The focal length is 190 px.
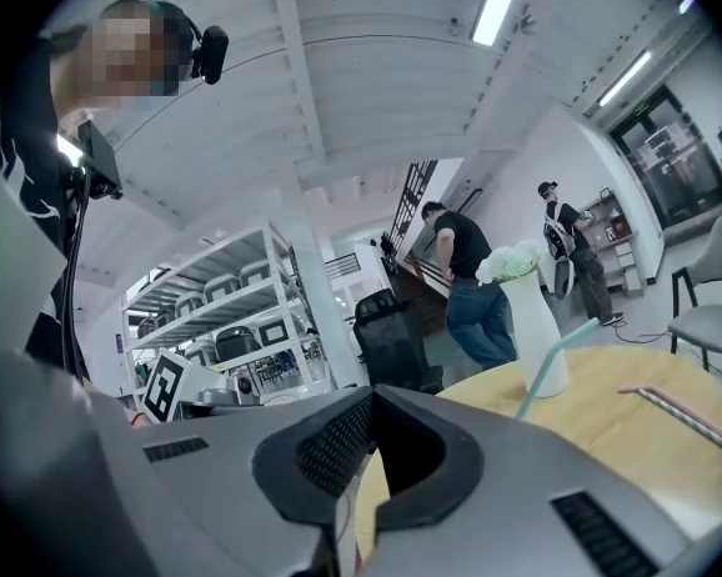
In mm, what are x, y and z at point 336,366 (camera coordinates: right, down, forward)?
(-209, 650, 1500)

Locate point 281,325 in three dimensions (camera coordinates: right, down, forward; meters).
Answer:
(-0.554, 0.253, 1.256)

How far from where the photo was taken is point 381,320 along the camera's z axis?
1.26 metres

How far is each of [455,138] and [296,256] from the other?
2.56m

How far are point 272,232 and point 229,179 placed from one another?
118.4 centimetres

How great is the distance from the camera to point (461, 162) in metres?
2.30

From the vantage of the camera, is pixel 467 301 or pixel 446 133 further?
pixel 446 133

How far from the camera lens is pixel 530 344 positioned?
0.26m

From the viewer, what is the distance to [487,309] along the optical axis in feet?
4.13

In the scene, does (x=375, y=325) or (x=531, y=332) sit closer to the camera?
(x=531, y=332)

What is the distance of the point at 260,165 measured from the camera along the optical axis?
1753mm

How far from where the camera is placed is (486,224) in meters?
3.60

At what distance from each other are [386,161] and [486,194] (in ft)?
9.01

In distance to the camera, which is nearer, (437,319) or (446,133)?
(446,133)

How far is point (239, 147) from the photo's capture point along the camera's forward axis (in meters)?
1.44

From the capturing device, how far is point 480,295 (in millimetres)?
1221

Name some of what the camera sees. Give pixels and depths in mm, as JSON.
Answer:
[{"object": "straw", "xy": [543, 375], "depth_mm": 233}]

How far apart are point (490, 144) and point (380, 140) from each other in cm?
177.1
